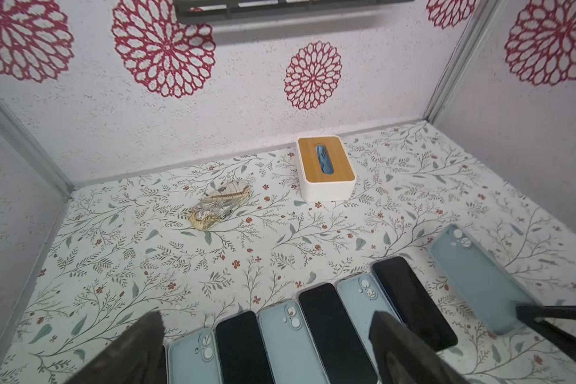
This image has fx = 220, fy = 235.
Right now, the light blue phone case at [293, 356] is 316 mm from the gripper tips.
For alignment with the bare black phone at [348, 367], the direction of travel is right.
The sideways correction needed to align the end effector with the pale blue phone case at [362, 295] is 177 mm to the right.
